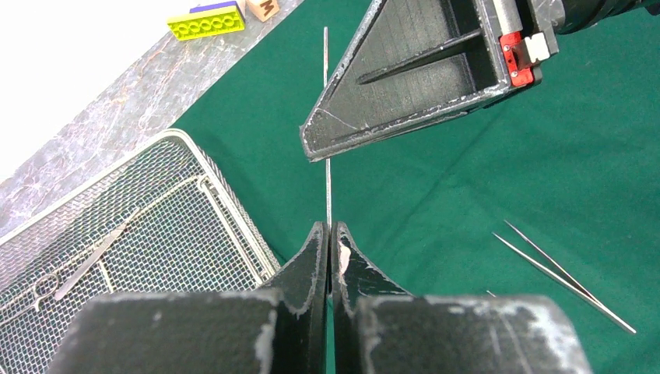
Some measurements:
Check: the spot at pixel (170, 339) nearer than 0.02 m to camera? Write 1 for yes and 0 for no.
0
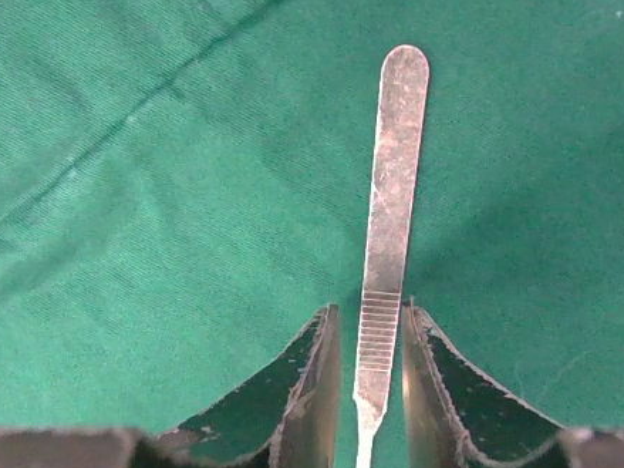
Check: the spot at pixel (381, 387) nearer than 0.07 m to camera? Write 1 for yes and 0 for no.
0
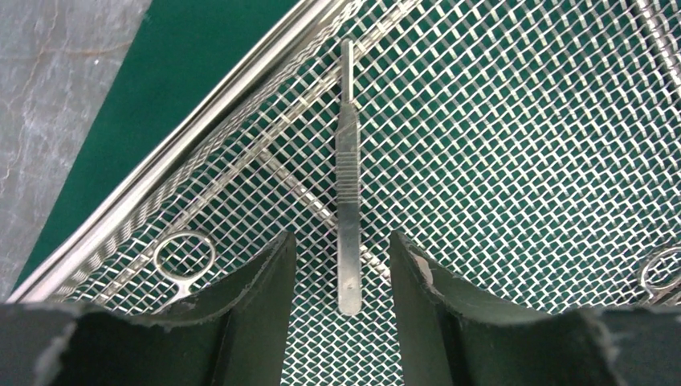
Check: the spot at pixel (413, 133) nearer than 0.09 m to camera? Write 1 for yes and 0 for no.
0
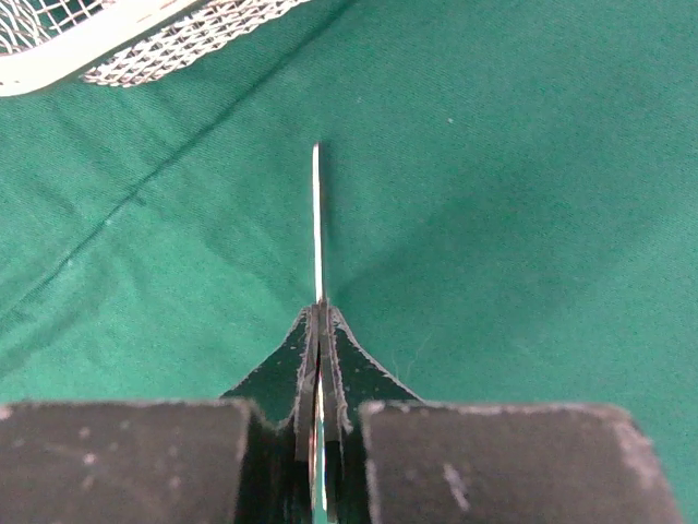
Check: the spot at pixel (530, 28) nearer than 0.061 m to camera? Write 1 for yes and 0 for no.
0
